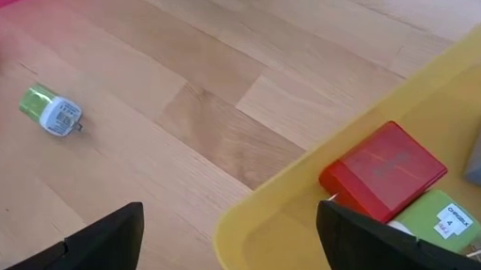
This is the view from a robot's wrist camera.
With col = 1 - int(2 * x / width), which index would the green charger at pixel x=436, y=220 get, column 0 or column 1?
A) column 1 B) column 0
B) column 0

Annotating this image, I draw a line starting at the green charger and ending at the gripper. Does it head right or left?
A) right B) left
B) left

